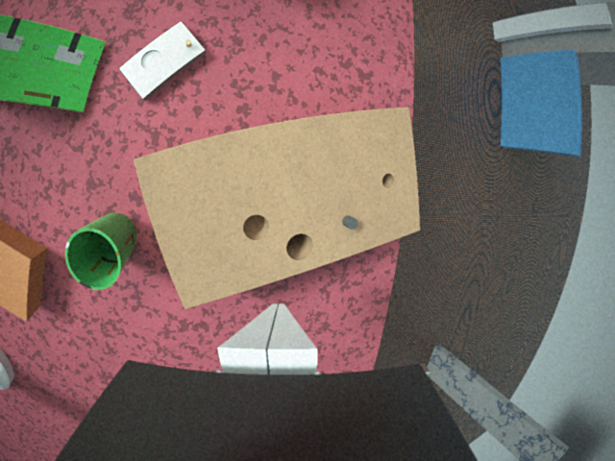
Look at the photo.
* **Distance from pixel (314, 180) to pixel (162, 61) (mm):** 171
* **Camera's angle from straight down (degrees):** 26
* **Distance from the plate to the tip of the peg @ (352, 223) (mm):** 9
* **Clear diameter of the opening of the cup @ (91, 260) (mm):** 44
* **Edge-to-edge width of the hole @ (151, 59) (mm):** 20
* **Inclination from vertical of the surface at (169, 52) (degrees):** 90
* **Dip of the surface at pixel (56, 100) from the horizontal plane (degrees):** 39
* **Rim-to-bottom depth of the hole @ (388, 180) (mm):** 12
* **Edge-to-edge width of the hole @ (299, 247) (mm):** 21
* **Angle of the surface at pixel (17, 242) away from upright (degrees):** 0
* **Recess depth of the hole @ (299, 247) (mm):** 35
